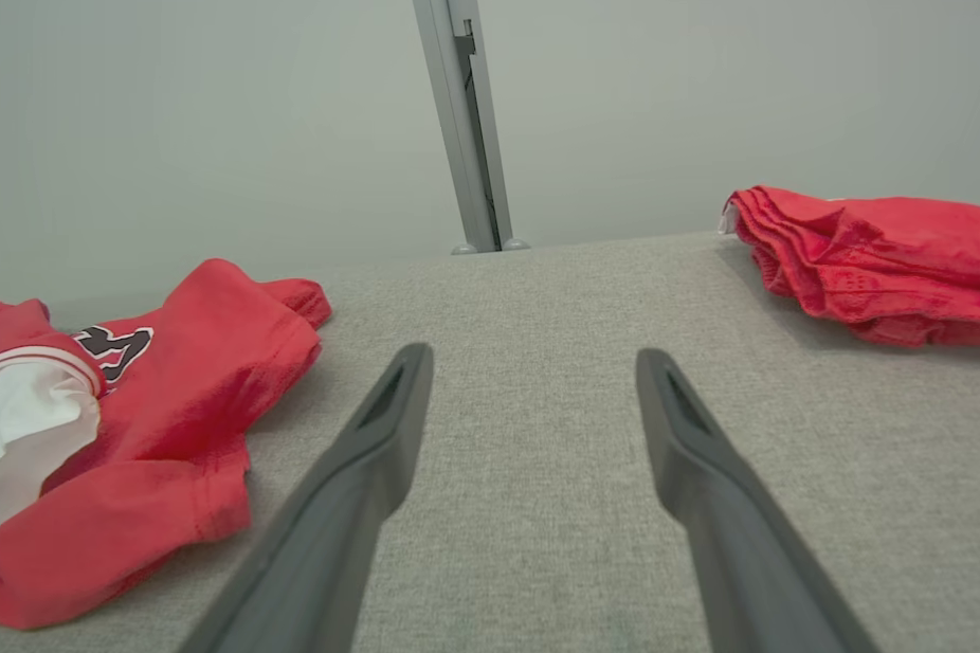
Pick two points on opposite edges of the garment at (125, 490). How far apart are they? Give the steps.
Real size: about 15.8 cm
Endpoints: (46, 625), (250, 279)
Size in pixels = sqrt((250 - 46)^2 + (625 - 279)^2) = 402 px
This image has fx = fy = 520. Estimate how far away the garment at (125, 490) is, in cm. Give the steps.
Distance = focal length * real size / size in pixels = 520 * 15.8 / 402 = 20.4 cm
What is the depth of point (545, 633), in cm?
15.0
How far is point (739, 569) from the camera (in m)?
0.066
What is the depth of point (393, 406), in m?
0.087
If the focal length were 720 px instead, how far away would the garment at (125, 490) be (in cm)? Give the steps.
Distance = focal length * real size / size in pixels = 720 * 15.8 / 402 = 28.3 cm
